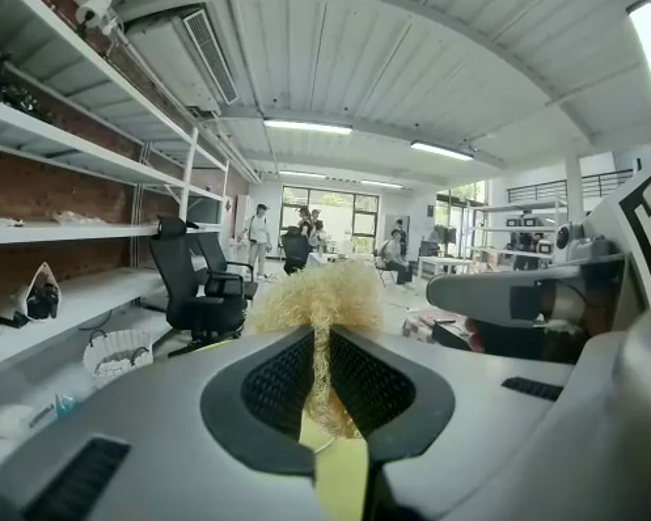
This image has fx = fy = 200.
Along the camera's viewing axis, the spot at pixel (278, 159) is 4.27 metres out.
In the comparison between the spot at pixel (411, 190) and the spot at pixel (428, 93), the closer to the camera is the spot at pixel (428, 93).
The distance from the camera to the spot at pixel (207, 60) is 1.07 metres.
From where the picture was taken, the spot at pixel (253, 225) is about 3.78 metres away.
